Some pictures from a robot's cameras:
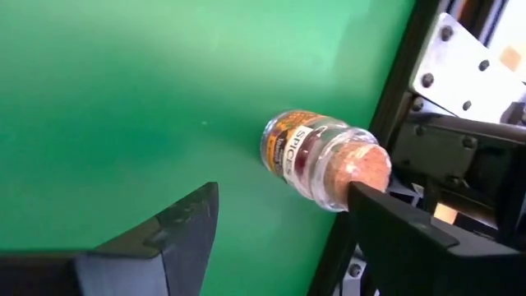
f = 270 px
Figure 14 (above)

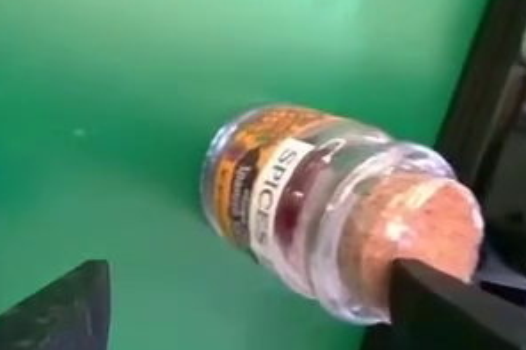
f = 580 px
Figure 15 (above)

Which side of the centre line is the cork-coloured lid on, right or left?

Right

